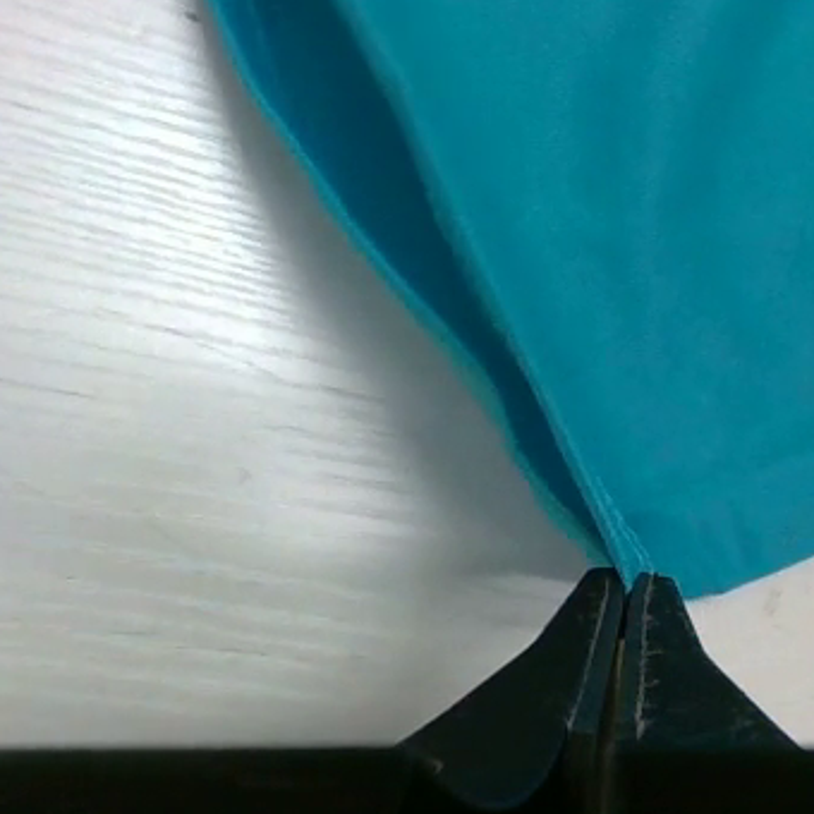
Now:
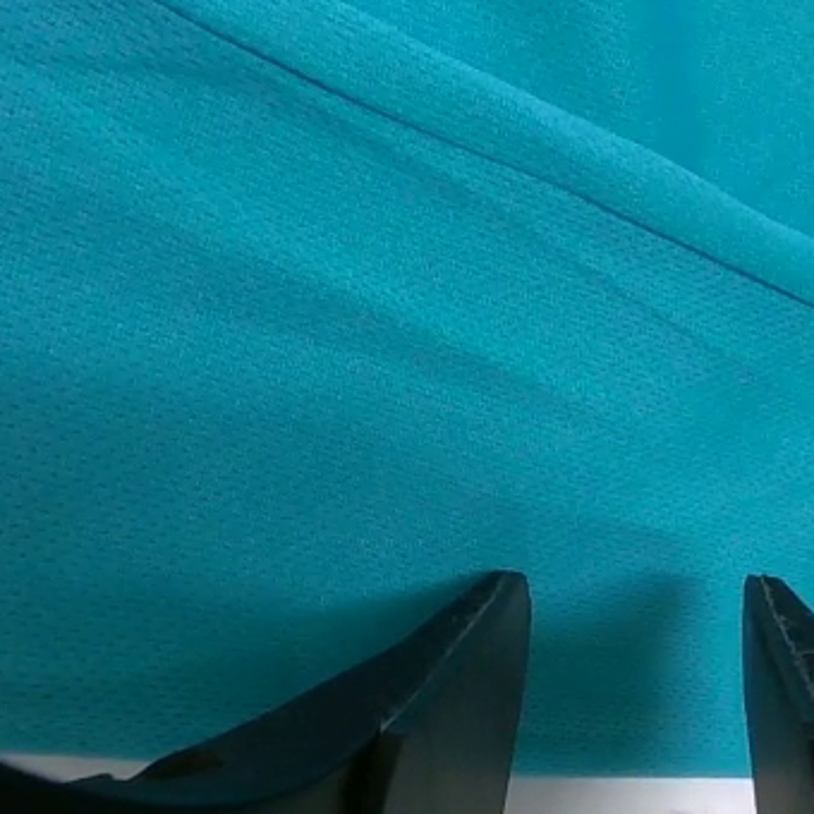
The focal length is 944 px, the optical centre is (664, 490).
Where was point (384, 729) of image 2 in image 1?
on the gripper
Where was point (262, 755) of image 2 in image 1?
on the gripper
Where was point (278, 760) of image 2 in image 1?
on the gripper
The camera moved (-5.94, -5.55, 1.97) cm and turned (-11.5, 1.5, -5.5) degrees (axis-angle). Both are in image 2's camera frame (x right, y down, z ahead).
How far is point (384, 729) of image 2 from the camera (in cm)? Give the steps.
Same point in image 1: it moves with the camera, so can't triangulate
Depth ≈ 8.4 cm
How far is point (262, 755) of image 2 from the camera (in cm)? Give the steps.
Same point in image 1: it moves with the camera, so can't triangulate
Depth ≈ 7.7 cm
